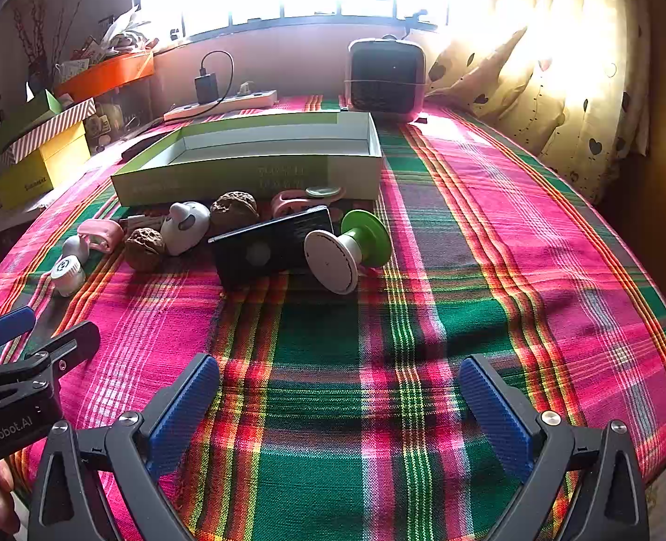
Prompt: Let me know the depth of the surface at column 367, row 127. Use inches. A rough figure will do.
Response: 12 in

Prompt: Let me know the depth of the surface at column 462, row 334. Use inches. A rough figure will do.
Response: 5 in

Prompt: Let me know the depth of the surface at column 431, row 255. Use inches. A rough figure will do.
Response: 7 in

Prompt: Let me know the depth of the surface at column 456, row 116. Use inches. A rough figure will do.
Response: 19 in

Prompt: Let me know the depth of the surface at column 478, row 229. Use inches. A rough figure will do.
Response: 7 in

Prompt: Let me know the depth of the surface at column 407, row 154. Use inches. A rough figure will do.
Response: 11 in

